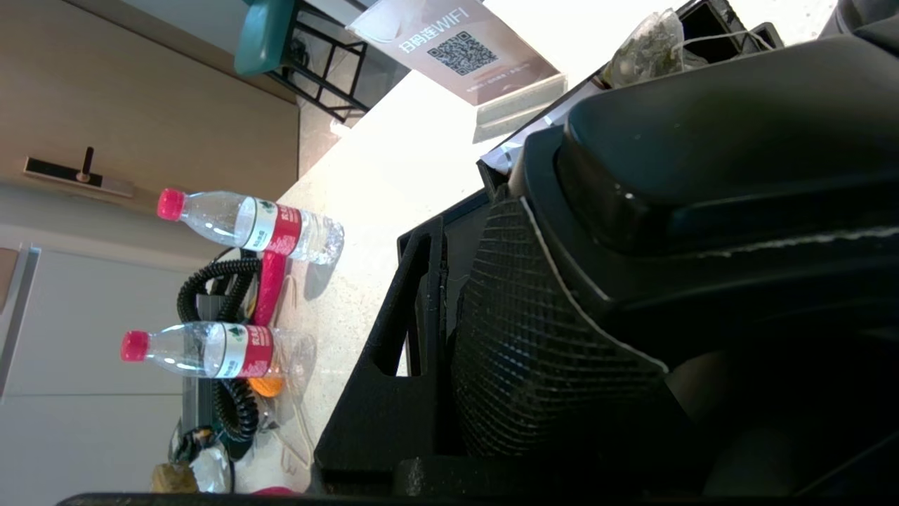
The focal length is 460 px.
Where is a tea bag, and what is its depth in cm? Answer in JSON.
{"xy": [650, 48], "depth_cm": 22.1}
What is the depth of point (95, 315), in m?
1.618
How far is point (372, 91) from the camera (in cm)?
217.5
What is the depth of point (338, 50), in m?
2.408
